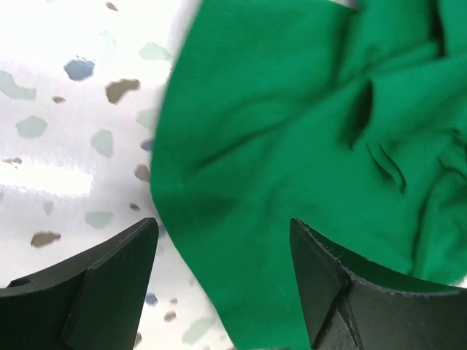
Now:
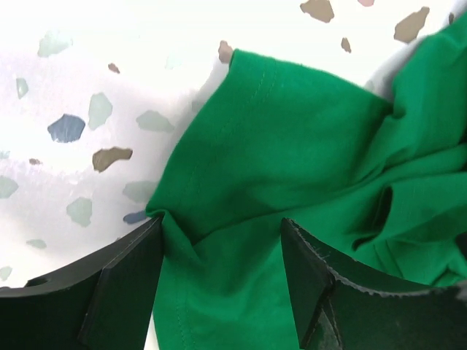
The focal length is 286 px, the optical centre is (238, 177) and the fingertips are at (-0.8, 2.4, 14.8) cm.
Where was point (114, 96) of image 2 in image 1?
[116, 33]
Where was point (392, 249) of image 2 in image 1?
[384, 147]
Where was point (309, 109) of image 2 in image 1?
[281, 22]
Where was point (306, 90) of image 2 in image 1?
[275, 3]
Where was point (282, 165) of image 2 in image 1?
[269, 80]
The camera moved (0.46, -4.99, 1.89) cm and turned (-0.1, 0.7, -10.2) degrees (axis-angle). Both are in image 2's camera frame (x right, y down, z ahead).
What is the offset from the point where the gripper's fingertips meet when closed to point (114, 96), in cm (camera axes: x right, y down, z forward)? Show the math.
Same point in image 1: (116, 33)
Lens distortion: small
Without the rotation = (116, 33) rotated by (0.1, -0.7, 10.2) degrees = (139, 12)
Disparity in y = 12 - 96 = -84 px
Pixels from centre = 12 - 177 = -165 px
Depth = (focal length * move down - pixels from centre * move ahead) / disparity = (286 * (-4.99) - (-165) * 1.89) / (-84) = (-1427.14 - (-311.85)) / (-84) = -1115.29 / (-84) = 13.3 cm
Right of the camera = (x - centre x) * depth / focal length = (114 - 238) * 13.3 / 286 = -5.8 cm
Down from the camera = (y - centre y) * depth / focal length = (96 - 177) * 13.3 / 286 = -3.8 cm
Offset = (right, down, depth) - fingertips = (-5.8, -3.8, 13.3) - (-0.8, 2.4, 14.8) = (-5.0, -6.2, -1.5) cm
If I closed now, would that point be between the fingertips? no
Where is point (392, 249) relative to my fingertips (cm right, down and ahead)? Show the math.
Same point in image 1: (384, 147)
Lens distortion: small
Without the rotation = (384, 147) rotated by (0.1, -0.7, 10.2) degrees = (383, 173)
Disparity in y = 173 - 249 = -76 px
Pixels from centre = 173 - 177 = -4 px
Depth = (focal length * move down - pixels from centre * move ahead) / disparity = (286 * (-4.99) - (-4) * 1.89) / (-76) = (-1427.14 - (-7.56)) / (-76) = -1419.58 / (-76) = 18.7 cm
Right of the camera ~ 10.2 cm
Down from the camera ~ 4.8 cm
Offset = (right, down, depth) - fingertips = (10.2, 4.8, 18.7) - (-0.8, 2.4, 14.8) = (11.0, 2.4, 3.9) cm
If I closed now, would that point be between the fingertips? no
